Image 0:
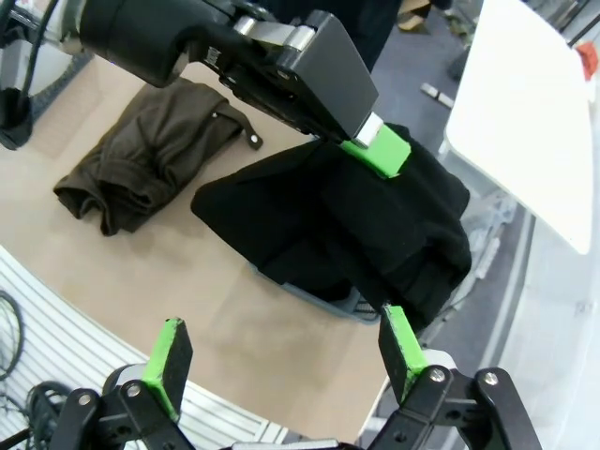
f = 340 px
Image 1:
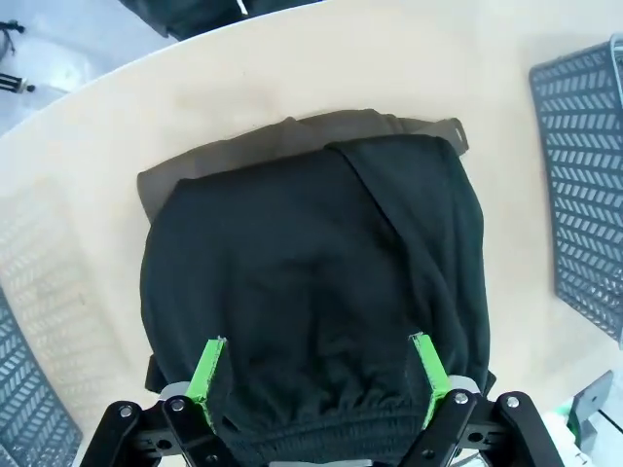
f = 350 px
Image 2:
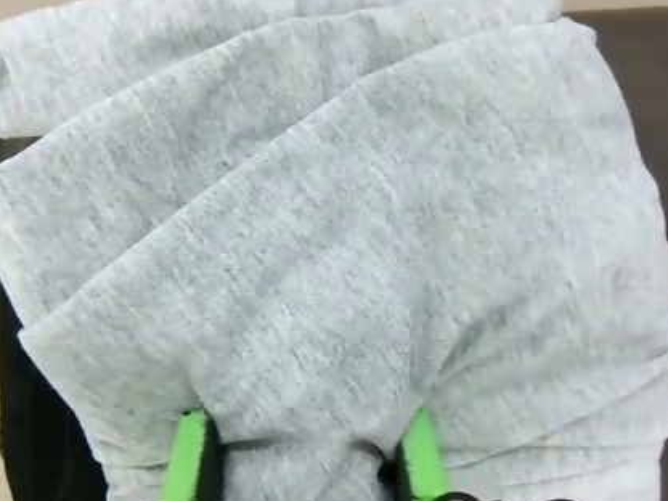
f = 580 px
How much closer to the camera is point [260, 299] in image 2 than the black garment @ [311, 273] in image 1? 3.4 centimeters
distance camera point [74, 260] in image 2 about 12.9 centimeters
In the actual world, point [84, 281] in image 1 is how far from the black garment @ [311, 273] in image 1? about 26.0 centimeters
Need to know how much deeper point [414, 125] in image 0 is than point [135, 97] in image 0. about 122.8 centimeters
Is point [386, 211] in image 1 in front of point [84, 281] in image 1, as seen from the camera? yes
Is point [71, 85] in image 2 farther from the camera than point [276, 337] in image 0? no
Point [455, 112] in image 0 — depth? about 79.0 centimeters
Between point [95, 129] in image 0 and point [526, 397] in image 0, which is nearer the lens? point [95, 129] in image 0
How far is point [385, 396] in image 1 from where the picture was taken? about 16.2 centimeters
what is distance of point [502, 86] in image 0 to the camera about 86.6 centimeters
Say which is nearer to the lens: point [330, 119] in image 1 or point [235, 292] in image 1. point [235, 292] in image 1
